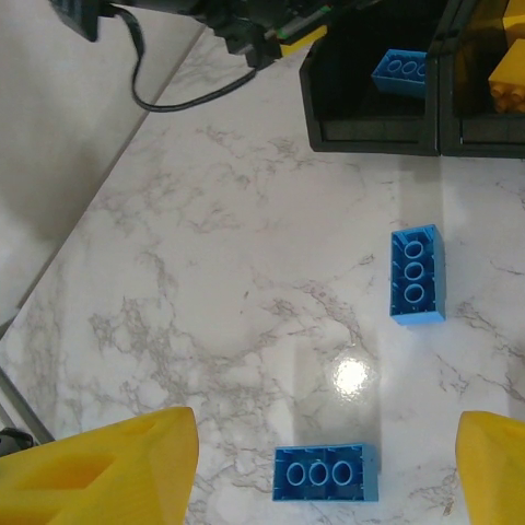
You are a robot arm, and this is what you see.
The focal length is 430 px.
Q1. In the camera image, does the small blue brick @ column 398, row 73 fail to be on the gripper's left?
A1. yes

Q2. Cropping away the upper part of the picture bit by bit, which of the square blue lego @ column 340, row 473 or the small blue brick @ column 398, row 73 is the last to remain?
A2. the square blue lego

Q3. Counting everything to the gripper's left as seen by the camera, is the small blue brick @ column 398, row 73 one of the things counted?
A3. no

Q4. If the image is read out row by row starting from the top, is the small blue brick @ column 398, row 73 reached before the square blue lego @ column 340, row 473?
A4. yes

